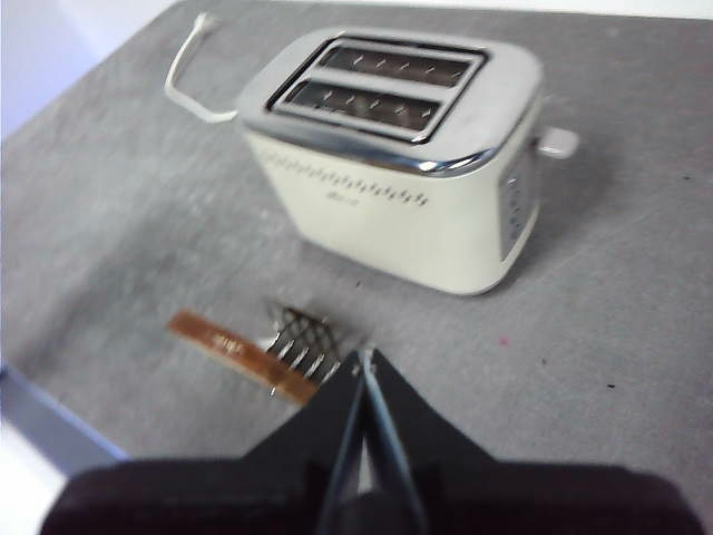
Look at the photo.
**What depth would a depth sensor at the camera report for the toaster seen at (391, 202)? [centimetres] Reply in plain English.**
Around 39.5 cm.

**What depth would a depth sensor at the camera report for pixel (279, 41)? [centimetres] Reply in plain English.**
Around 87.5 cm.

**What depth would a depth sensor at the camera report for pixel (67, 229)? [centimetres] Reply in plain English.**
Around 69.5 cm.

**What depth would a depth sensor at the camera report for pixel (3, 398)? [centimetres] Reply in plain English.**
Around 54.7 cm.

**What depth would a depth sensor at the camera report for pixel (276, 36)? [centimetres] Reply in plain English.**
Around 88.7 cm.

